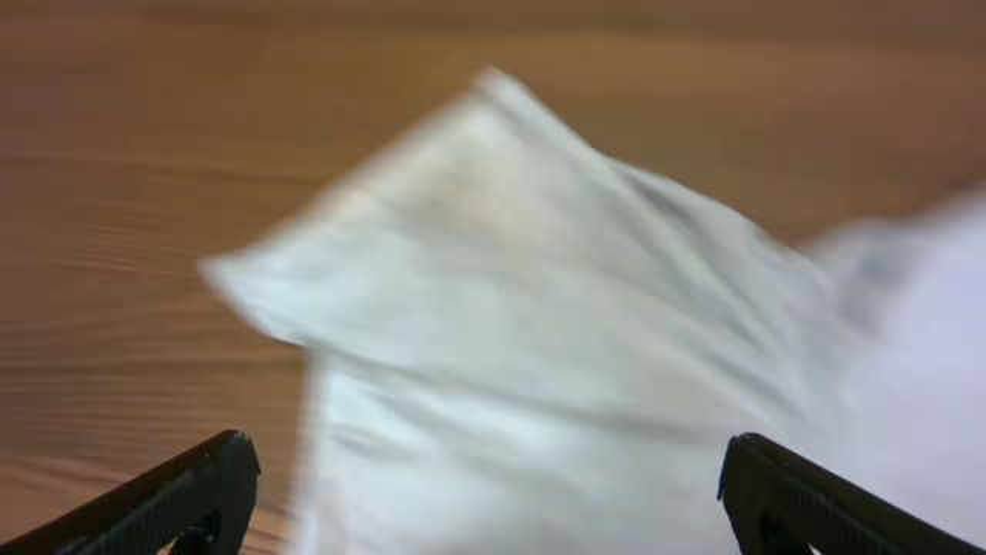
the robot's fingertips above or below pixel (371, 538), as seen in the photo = above
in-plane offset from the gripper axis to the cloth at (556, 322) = right 0.04 meters, down 0.08 meters
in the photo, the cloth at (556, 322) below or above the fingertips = above
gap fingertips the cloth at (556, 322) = 0.22 meters
